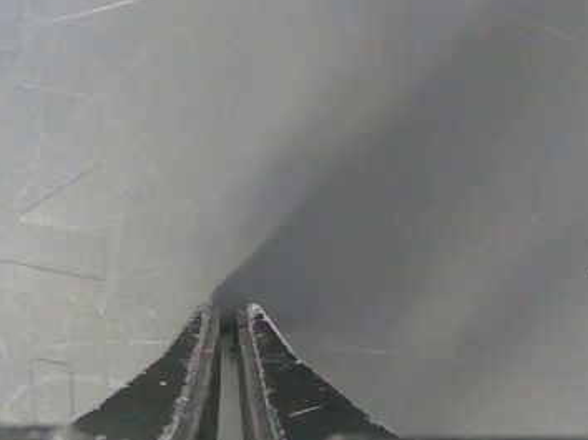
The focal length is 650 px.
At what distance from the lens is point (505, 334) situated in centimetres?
15.4

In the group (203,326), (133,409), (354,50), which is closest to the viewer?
(133,409)

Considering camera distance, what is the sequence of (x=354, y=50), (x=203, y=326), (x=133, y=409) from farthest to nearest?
(x=354, y=50), (x=203, y=326), (x=133, y=409)

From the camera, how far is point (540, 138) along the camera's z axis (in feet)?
0.49

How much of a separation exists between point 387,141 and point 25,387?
105 millimetres

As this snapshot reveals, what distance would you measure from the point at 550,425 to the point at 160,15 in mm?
131

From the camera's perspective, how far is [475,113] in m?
0.15

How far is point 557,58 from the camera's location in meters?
0.15

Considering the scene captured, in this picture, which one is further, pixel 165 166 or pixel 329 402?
pixel 165 166

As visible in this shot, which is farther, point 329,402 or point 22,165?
point 22,165

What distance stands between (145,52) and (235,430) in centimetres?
9.1

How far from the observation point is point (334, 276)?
152 millimetres

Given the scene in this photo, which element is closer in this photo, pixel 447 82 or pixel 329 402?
pixel 329 402

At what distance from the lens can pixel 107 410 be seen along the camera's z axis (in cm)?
8.3

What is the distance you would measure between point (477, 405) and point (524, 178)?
2.12 inches

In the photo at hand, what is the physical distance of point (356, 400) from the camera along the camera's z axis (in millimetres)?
155

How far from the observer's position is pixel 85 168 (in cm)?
14.9

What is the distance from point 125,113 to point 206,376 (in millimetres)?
73

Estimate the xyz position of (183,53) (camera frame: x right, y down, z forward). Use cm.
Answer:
(-2.5, -3.7, 14.6)

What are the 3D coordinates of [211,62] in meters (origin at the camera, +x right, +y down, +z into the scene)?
(-0.019, -0.035, 0.146)

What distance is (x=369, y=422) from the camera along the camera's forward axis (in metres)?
0.08

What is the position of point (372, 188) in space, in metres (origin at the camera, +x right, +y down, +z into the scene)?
(0.017, -0.007, 0.149)

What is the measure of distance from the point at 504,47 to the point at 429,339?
6.7 cm
